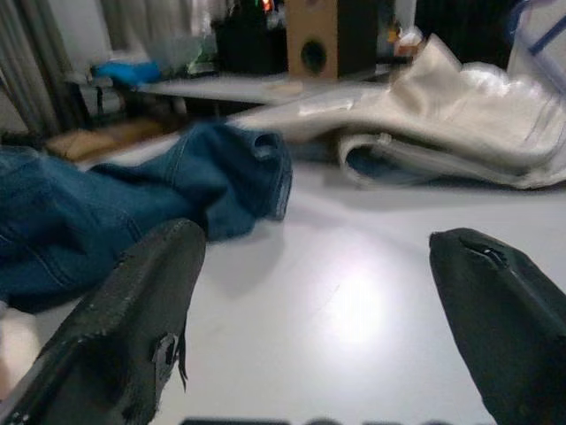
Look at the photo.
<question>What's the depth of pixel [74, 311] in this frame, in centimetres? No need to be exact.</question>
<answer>6 cm</answer>
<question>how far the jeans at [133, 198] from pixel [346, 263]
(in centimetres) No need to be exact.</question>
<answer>20 cm</answer>
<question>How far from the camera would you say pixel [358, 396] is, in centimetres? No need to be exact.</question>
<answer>21 cm</answer>
